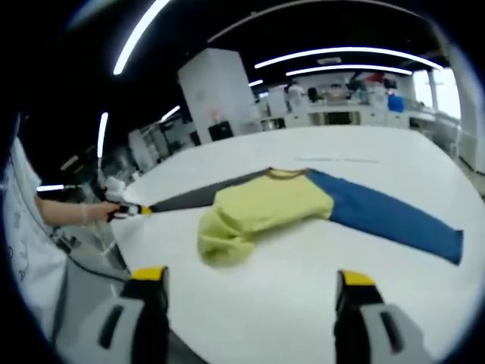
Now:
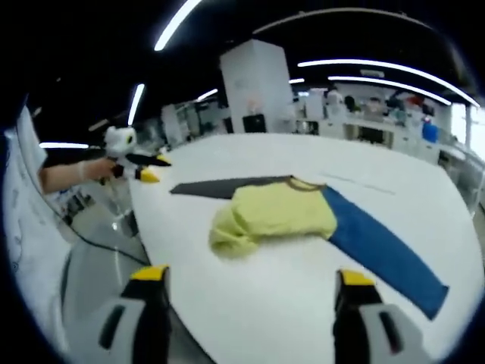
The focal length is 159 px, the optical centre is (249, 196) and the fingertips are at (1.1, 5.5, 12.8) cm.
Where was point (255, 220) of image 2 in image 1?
[245, 217]
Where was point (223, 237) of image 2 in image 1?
[213, 243]
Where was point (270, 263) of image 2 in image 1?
[273, 259]
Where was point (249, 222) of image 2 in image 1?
[239, 220]
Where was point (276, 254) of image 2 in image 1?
[277, 246]
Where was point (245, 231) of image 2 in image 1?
[236, 231]
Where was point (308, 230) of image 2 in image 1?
[304, 214]
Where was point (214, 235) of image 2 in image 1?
[202, 243]
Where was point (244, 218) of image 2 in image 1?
[232, 217]
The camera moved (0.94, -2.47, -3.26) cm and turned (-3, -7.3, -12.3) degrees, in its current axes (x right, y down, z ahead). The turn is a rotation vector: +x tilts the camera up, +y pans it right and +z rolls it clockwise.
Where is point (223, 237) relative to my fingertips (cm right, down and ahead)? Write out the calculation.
Match in image 1: (213, 243)
Lens distortion: small
Corrected for the turn = (213, 243) rotated by (3, 7.3, 12.3) degrees = (226, 227)
Shift in y = 227 - 237 = -10 px
Pixels from centre = 227 - 196 = 31 px
Depth = (focal length * move down - pixels from centre * move ahead) / shift = (159 * (-2.47) - 31 * (-3.26)) / (-10) = (-392.73 - (-101.06)) / (-10) = -291.67 / (-10) = 29.2 cm
Right of the camera ~ -4.9 cm
Down from the camera ~ 7.8 cm
Offset = (right, down, depth) - fingertips = (-4.9, 7.8, 29.2) - (1.1, 5.5, 12.8) = (-6.0, 2.3, 16.4) cm
Between the fingers? no
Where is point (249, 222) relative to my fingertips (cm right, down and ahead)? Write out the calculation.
Match in image 1: (239, 220)
Lens distortion: small
Corrected for the turn = (239, 220) rotated by (3, 7.3, 12.3) degrees = (255, 211)
Shift in y = 211 - 222 = -11 px
Pixels from centre = 211 - 196 = 15 px
Depth = (focal length * move down - pixels from centre * move ahead) / shift = (159 * (-2.47) - 15 * (-3.26)) / (-11) = (-392.73 - (-48.9)) / (-11) = -343.83 / (-11) = 31.3 cm
Right of the camera = (x - centre x) * depth / focal length = (249 - 249) * 31.3 / 159 = 0.0 cm
Down from the camera = (y - centre y) * depth / focal length = (222 - 196) * 31.3 / 159 = 5.1 cm
Offset = (right, down, depth) - fingertips = (0.0, 5.1, 31.3) - (1.1, 5.5, 12.8) = (-1.1, -0.4, 18.5) cm
Between the fingers? no
